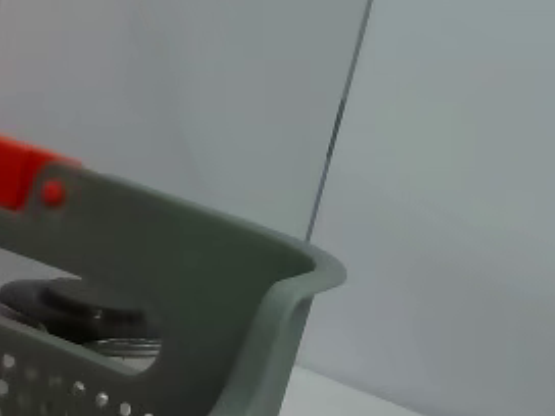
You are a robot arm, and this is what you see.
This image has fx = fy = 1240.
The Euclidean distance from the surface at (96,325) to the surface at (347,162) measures 16.3 in.
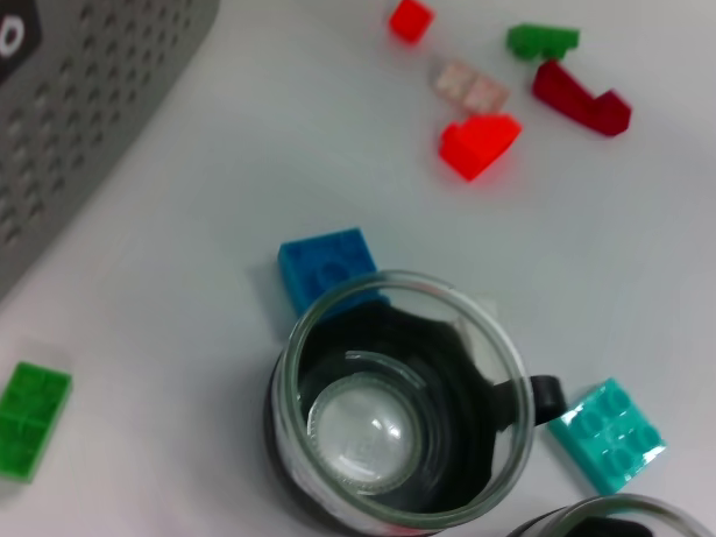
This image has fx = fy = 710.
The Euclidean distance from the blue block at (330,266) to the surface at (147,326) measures 2.6 in.
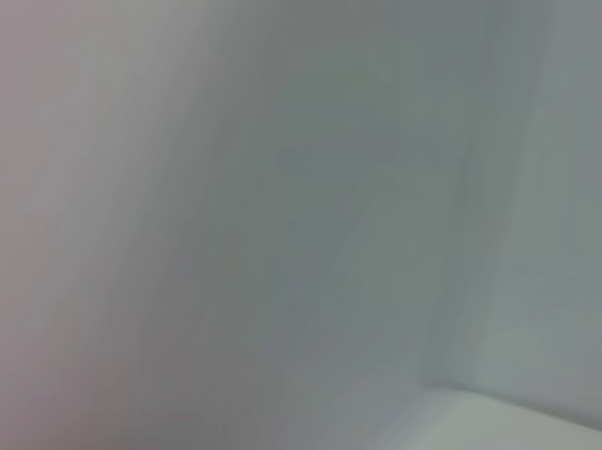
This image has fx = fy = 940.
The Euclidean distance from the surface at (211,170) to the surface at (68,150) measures 3.7 in.
